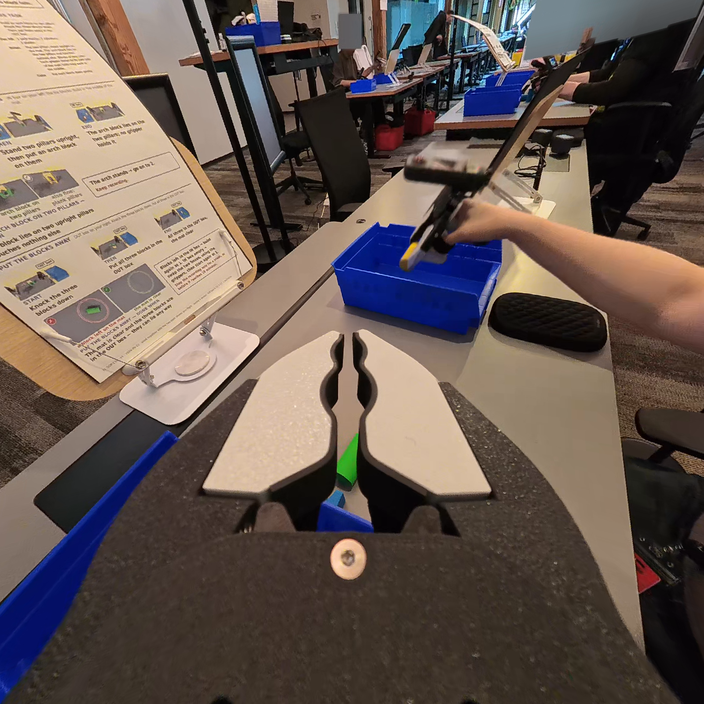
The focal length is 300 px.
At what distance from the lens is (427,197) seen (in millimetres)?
1141

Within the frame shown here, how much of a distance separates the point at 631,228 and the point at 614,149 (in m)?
0.813

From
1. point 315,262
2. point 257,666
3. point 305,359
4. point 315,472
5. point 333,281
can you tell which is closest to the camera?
point 257,666

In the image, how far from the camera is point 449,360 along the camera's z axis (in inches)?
20.30

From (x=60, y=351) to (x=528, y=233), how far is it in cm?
62.1

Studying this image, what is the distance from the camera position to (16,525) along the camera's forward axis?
1.263 feet

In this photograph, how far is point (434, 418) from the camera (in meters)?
0.082

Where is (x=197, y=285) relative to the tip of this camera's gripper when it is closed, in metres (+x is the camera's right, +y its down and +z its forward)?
(-0.232, -0.093, 0.299)

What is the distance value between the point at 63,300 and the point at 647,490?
0.818 metres

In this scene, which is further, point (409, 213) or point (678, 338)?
point (409, 213)

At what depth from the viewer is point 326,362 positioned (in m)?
0.105

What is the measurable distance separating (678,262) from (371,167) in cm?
418.7

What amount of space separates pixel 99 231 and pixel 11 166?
83 millimetres

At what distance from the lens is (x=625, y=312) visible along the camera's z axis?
1.378ft

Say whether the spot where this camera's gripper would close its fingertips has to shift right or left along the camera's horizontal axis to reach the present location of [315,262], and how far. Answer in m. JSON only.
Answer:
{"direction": "left", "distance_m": 0.099}

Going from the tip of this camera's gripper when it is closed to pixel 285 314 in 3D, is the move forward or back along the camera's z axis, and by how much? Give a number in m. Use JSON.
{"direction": "forward", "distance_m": 0.508}

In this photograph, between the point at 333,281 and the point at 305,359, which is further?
the point at 333,281

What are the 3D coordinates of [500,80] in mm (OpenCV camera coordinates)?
(924, -1689, 1840)

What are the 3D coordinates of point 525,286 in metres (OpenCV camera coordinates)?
(0.379, -0.143, 0.645)

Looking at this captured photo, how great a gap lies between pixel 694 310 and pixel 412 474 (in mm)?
530

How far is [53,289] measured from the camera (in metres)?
0.323

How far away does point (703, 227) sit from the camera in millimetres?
2011

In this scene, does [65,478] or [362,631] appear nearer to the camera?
[362,631]

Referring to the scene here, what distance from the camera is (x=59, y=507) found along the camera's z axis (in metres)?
0.397

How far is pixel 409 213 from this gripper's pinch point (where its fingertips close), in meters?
1.047

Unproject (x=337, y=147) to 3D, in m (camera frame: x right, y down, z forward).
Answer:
(-0.069, -0.974, 1.410)

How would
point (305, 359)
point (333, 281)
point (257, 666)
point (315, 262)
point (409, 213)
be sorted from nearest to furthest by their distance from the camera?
1. point (257, 666)
2. point (305, 359)
3. point (333, 281)
4. point (315, 262)
5. point (409, 213)
